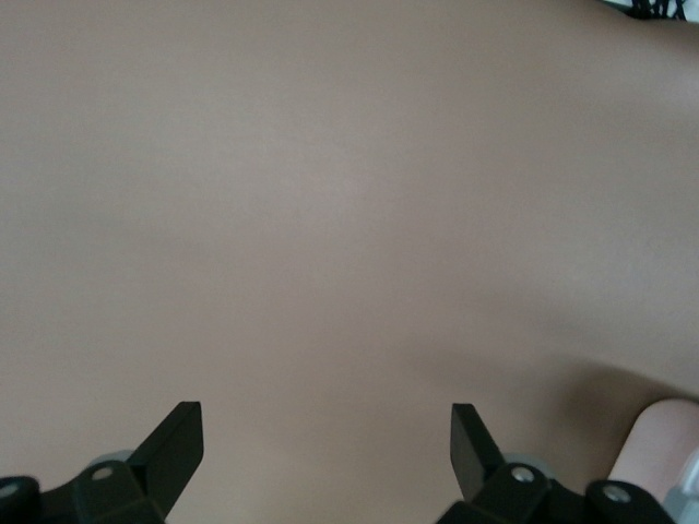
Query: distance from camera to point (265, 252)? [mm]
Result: 564
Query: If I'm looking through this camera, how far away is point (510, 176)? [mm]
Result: 518
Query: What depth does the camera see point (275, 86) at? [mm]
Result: 545
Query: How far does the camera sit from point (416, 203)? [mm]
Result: 534
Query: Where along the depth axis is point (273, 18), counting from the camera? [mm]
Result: 538
